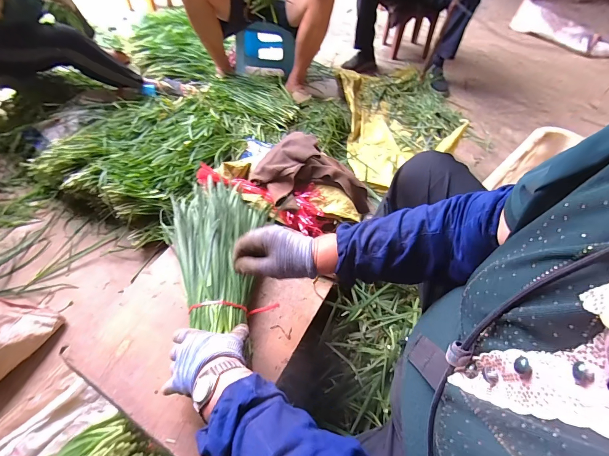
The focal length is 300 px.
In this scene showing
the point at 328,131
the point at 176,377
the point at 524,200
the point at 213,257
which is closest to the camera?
the point at 524,200

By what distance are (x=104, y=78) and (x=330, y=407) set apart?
146.7 cm

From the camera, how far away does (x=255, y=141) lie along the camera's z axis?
1266 millimetres

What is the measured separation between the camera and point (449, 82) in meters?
1.698

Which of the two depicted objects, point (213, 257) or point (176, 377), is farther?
point (213, 257)

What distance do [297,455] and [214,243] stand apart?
392 millimetres

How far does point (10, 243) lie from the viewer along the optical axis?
95.6 centimetres

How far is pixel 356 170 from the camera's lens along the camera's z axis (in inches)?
46.56

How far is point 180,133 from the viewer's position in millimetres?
1156

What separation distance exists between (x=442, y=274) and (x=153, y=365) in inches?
19.63

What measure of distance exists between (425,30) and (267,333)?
2268 mm

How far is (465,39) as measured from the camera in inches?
80.01

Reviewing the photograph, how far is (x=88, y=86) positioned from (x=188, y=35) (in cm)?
61.4

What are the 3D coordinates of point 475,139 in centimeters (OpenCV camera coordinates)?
(79.0, -41.0, 140.4)

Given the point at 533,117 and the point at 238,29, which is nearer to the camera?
the point at 238,29

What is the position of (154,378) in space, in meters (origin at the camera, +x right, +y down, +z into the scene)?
(-0.256, 0.256, 0.516)

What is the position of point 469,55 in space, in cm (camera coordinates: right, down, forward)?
(106.8, -111.7, 196.7)

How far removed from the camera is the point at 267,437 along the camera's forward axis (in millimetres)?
271

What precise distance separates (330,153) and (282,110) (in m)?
0.283

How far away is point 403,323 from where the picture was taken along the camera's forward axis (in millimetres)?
719

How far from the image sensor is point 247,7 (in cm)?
113.5

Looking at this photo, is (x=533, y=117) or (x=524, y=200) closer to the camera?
(x=524, y=200)

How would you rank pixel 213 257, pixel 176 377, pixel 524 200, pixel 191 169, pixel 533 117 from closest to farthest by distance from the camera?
pixel 524 200
pixel 176 377
pixel 213 257
pixel 191 169
pixel 533 117
